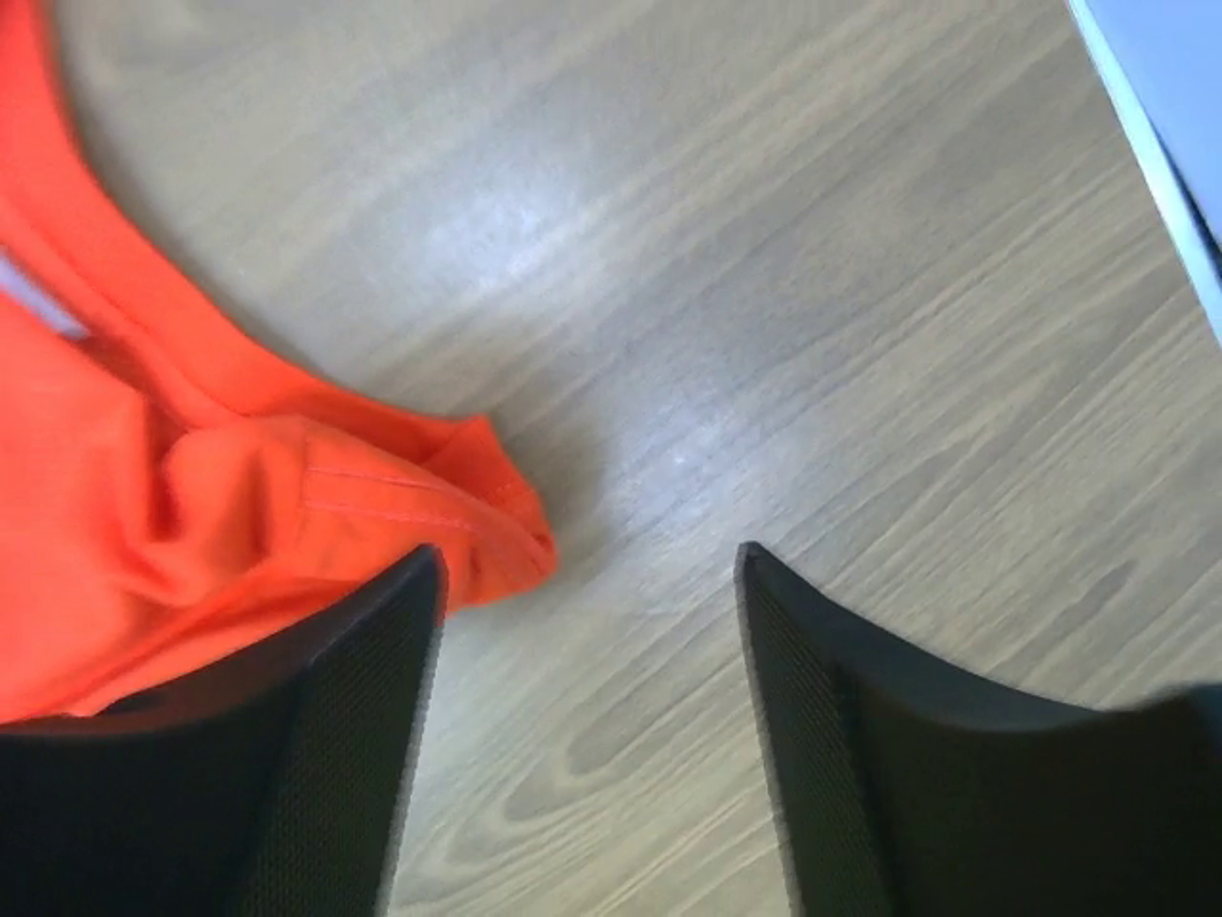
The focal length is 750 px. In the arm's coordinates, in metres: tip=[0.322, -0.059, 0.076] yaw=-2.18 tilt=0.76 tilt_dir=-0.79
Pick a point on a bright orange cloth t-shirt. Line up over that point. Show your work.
Bright orange cloth t-shirt: pixel (197, 491)
Where the gripper would land: (557, 507)
Error right in the image ≈ -0.087 m
Error up in the image ≈ 0.010 m
Image right, in the arm's axes = (cos(yaw), sin(yaw)) = (cos(-2.18), sin(-2.18)) = (-0.572, -0.820)
Image up, in the arm's axes = (-sin(yaw), cos(yaw)) = (0.820, -0.572)
Move = error right · image right + error up · image up = -0.087 · (-0.572, -0.820) + 0.010 · (0.820, -0.572) = (0.058, 0.066) m
Target = tip + move = (0.322, -0.059) + (0.058, 0.066) = (0.380, 0.007) m
Length of the move = √(0.058² + 0.066²) = 0.088 m
Lined up before moving (within 0.02 m)? 0.088 ≥ 0.02, so no
